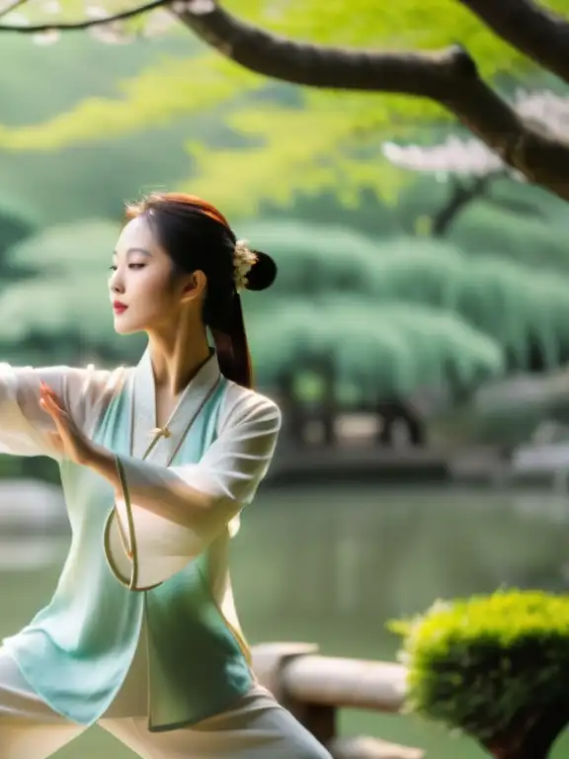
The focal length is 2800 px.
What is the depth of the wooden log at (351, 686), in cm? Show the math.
Endpoints: (281, 676), (406, 688)
Actual size ≈ 24.7 cm
Apparent size = sqrt((406 - 281)^2 + (688 - 676)^2) = 126 px
Depth = focal length * actual size / apparent size = 2800 * 24.7 / 126 = 548.9 cm
